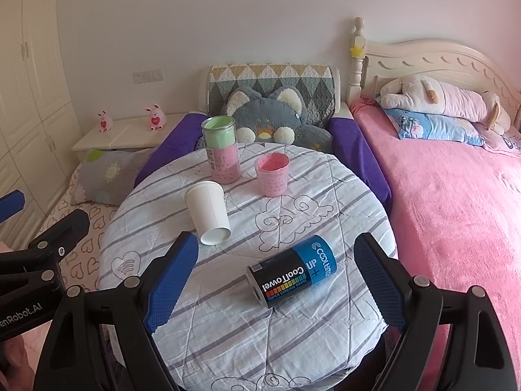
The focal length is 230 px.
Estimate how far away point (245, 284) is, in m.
0.308
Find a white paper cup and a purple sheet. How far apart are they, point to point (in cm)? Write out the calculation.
White paper cup: at (204, 198), depth: about 36.8 cm
Purple sheet: at (352, 149), depth: about 85.9 cm
Offset in the image plane: about 44.3 cm
Depth offset = 85.9 - 36.8 = 49.1 cm
Total distance = sqrt(offset in the image plane^2 + depth offset^2) = sqrt(44.3^2 + 49.1^2) = 66.1 cm
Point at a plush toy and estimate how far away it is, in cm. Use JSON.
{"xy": [417, 92], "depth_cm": 97.4}
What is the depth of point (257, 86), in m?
1.111
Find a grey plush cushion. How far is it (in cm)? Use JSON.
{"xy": [107, 176], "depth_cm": 100.4}
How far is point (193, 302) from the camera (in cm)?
28.0
